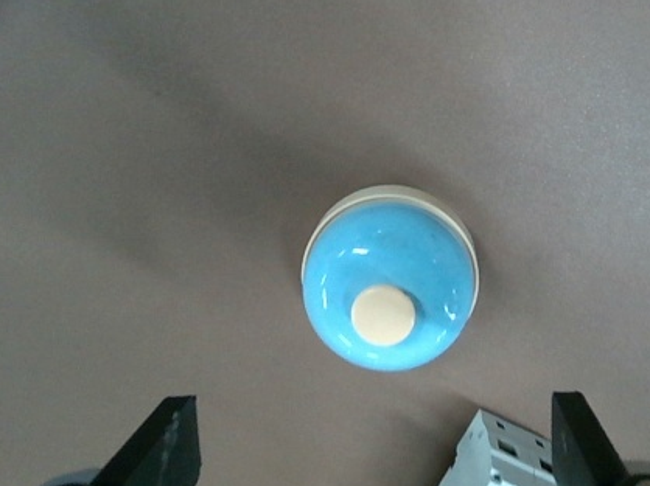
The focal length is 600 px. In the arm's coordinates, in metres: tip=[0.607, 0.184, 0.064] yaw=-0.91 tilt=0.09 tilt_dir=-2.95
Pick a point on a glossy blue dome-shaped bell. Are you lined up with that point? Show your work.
Glossy blue dome-shaped bell: pixel (391, 272)
Where the gripper would land: (383, 354)
Error right in the picture ≈ 0.003 m
Error up in the picture ≈ 0.028 m
Picture right, in the arm's axes = (cos(yaw), sin(yaw)) = (cos(-0.91), sin(-0.91)) = (0.614, -0.790)
Picture up, in the arm's axes = (-sin(yaw), cos(yaw)) = (0.790, 0.614)
Move = error right × picture right + error up × picture up = 0.003 × (0.614, -0.790) + 0.028 × (0.790, 0.614) = (0.024, 0.015) m
New position = tip + move = (0.607, 0.184) + (0.024, 0.015) = (0.631, 0.199) m
Length of the move = √(0.024² + 0.015²) = 0.028 m
Lined up (within 0.02 m)? 0.028 ≥ 0.02, so no
